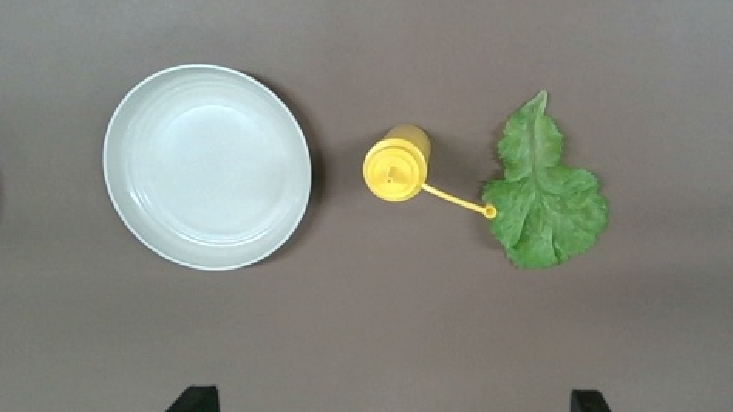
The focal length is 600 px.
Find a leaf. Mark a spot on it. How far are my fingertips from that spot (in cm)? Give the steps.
Where the fingertips would meet: pixel (400, 405), depth ≈ 16.4 cm
Leaf: pixel (551, 203), depth ≈ 57.6 cm
Forward = object depth − fingertip depth = 57.6 − 16.4 = 41.2 cm
Right of the fingertips ≈ 11.8 cm
Down from the fingertips ≈ -4.4 cm
Straight-line distance = √(forward² + right² + down²) = √(41.2² + 11.8² + (-4.4)²) = 43.1 cm
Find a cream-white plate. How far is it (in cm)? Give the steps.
Location: (207, 168)
Edges: (104, 167), (310, 167)
Apparent span = 310 − 104 = 206 px
Actual span ≈ 19.5 cm
Distance from the camera = focal length × actual span ÷ apparent span = 600 × 19.5 ÷ 206 = 56.8 cm
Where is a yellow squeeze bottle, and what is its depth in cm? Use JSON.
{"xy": [396, 161], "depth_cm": 42.3}
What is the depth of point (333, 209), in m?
0.596
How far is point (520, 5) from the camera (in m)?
0.556
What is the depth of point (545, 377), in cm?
63.0
